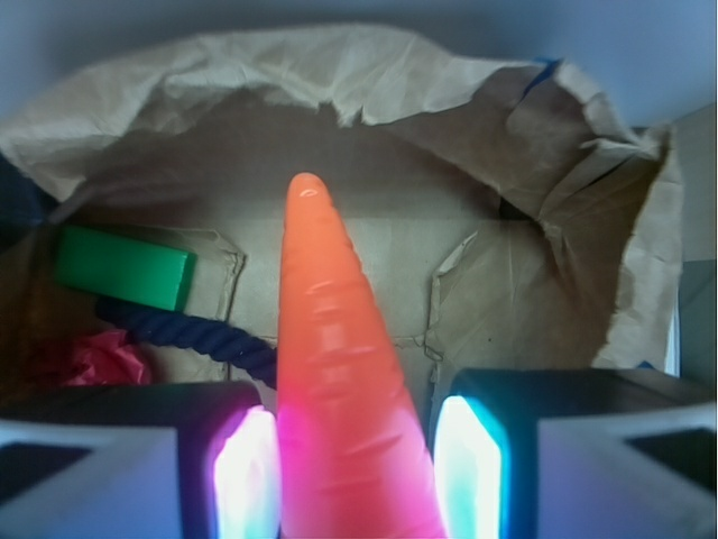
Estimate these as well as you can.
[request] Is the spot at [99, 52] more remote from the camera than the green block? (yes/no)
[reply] No
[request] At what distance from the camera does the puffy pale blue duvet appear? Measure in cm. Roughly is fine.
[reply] I can't see the puffy pale blue duvet here.
